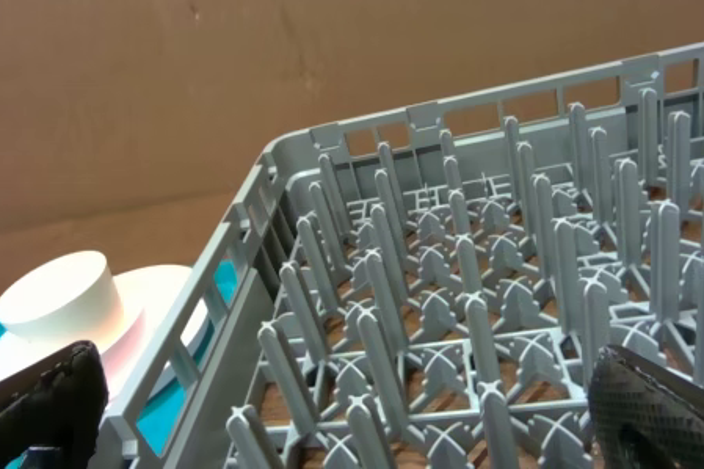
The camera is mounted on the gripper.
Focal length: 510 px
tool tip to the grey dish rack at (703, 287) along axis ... 0.12 metres.
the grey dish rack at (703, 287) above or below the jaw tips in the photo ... Above.
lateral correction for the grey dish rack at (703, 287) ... Right.
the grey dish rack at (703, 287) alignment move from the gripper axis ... Right 0.16 metres and down 0.07 metres.
